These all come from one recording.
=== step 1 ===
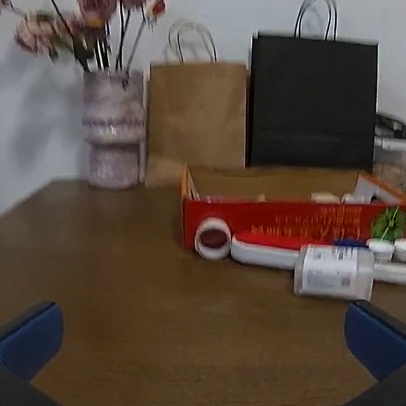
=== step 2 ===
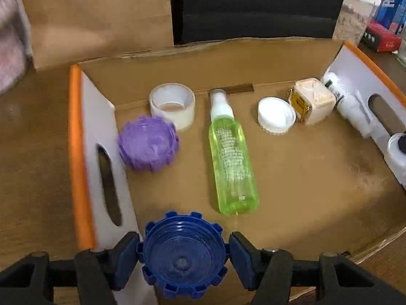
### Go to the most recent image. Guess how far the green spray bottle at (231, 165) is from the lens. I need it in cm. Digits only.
21.0

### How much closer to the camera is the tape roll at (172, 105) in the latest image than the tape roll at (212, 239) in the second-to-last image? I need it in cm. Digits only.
29.9

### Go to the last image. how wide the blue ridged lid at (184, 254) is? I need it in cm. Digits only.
4.7

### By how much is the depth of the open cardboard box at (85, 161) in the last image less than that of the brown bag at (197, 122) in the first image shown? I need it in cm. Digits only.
74.6

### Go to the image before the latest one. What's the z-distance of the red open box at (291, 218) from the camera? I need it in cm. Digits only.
57.8

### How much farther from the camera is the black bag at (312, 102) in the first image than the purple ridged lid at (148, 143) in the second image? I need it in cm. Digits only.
62.2

